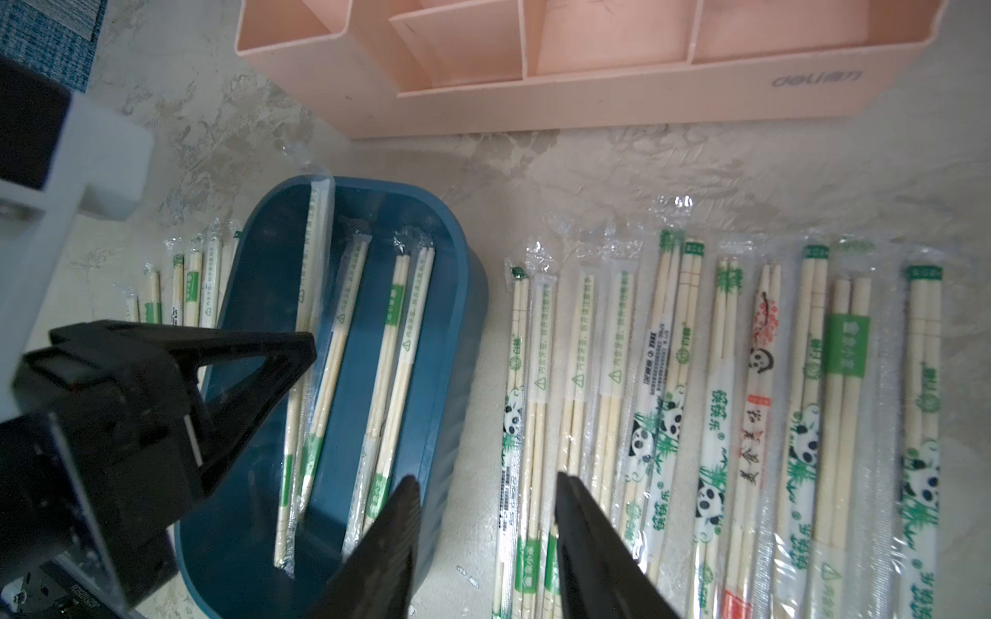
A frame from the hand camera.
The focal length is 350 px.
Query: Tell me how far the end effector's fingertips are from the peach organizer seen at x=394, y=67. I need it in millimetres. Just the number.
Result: 223
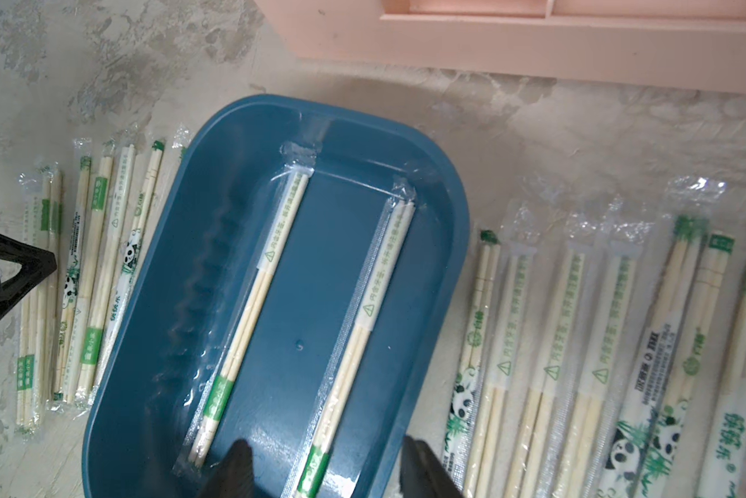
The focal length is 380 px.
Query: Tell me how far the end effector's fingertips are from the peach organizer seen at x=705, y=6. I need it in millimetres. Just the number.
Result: 235
